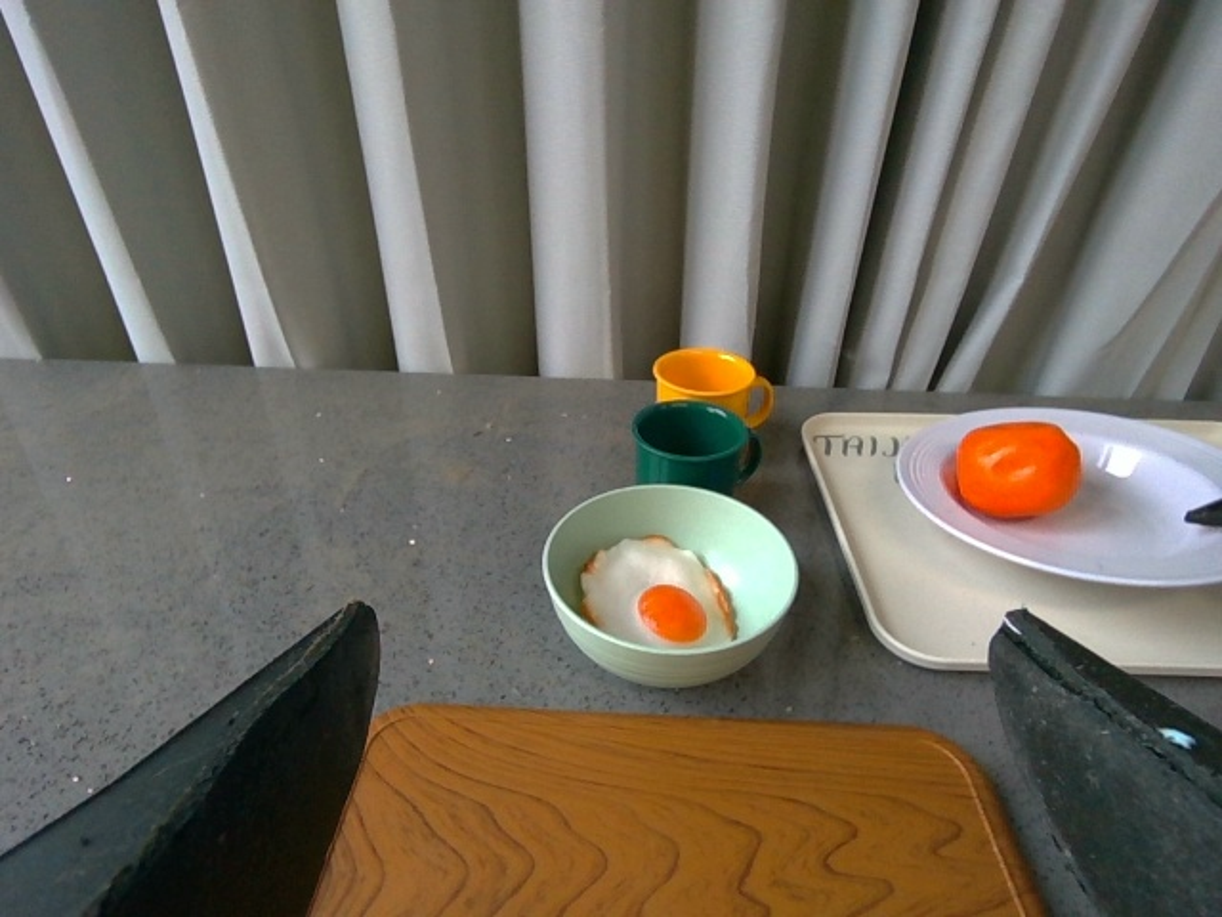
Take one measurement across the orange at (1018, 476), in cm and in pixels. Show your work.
True size ≈ 6.1 cm
Opposite edges: (1018, 423), (1018, 516)
Apparent size = 516 - 423 = 93 px
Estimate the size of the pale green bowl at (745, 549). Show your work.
True size ≈ 12.5 cm
Opposite edges: (547, 586), (797, 586)
Apparent size = 797 - 547 = 250 px
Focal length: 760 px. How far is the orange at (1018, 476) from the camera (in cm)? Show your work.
Distance = focal length × true size / apparent size = 760 × 6.1 / 93 = 49.8 cm
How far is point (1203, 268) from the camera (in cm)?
59.1
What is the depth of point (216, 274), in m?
0.70
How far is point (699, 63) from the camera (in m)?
0.55
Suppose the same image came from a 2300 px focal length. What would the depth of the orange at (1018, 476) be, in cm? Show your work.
Distance = focal length × true size / apparent size = 2300 × 6.1 / 93 = 150.9 cm
